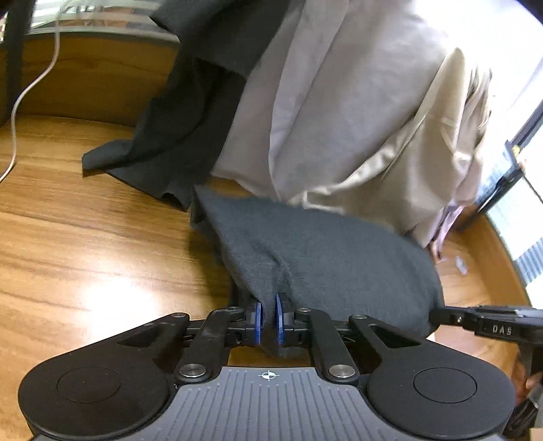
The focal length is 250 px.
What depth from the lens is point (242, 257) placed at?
142mm

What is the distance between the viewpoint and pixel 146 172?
0.26 metres

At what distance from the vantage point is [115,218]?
8.48 inches

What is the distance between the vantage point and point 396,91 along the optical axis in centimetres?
22.4

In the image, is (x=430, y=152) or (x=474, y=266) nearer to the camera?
(x=430, y=152)

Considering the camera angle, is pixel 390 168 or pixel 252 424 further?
pixel 390 168

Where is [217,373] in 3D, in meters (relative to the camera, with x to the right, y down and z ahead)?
(-0.014, 0.037, 0.059)

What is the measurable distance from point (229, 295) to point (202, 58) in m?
0.21

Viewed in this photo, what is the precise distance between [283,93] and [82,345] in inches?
11.94

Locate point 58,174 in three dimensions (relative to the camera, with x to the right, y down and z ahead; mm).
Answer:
(-233, -64, 204)

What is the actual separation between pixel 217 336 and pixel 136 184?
0.23 meters

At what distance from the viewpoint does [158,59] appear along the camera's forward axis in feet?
0.78

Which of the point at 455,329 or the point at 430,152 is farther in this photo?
the point at 455,329

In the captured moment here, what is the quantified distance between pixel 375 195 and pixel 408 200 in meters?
0.04

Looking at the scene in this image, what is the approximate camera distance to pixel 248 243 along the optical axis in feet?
0.50

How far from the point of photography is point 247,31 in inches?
6.63

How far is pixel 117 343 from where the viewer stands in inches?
2.51
